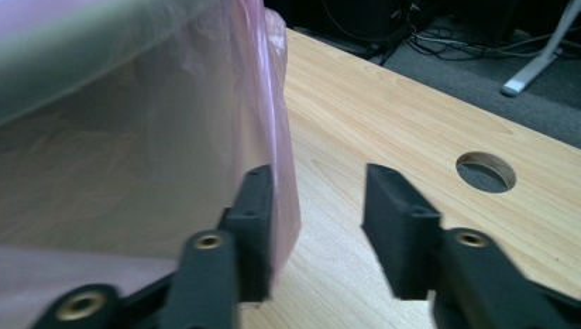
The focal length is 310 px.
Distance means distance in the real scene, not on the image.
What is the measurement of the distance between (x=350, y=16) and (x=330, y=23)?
10.6 cm

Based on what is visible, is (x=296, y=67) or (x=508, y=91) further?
(x=508, y=91)

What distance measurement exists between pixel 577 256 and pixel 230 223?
0.273 meters

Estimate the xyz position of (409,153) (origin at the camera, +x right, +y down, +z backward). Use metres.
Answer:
(0.116, -0.011, -0.298)

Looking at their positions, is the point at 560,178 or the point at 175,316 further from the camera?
the point at 560,178

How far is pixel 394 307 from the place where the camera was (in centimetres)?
20.5

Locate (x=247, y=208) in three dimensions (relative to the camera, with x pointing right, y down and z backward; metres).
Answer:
(-0.011, 0.011, -0.076)

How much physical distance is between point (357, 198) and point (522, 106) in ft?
4.697

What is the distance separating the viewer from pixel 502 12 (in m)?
1.350

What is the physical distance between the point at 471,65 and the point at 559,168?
59.81 inches

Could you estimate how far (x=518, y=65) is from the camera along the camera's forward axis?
151.0 centimetres

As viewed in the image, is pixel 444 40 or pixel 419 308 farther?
pixel 444 40

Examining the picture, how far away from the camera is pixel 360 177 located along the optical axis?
28.1cm

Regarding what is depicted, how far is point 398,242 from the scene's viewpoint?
0.246 ft

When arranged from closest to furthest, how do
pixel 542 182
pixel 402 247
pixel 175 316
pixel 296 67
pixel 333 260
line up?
1. pixel 175 316
2. pixel 402 247
3. pixel 333 260
4. pixel 542 182
5. pixel 296 67

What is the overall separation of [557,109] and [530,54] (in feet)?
1.392

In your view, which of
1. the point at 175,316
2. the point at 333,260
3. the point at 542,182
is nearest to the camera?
the point at 175,316

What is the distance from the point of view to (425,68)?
1.548m

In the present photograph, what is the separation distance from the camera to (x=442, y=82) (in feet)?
4.799

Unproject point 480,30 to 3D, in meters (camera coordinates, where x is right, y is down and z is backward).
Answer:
(0.946, -0.668, -1.512)

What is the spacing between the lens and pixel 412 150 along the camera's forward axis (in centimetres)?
30.0

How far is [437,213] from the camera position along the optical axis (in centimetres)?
7.0

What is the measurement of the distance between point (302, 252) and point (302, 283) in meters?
0.024
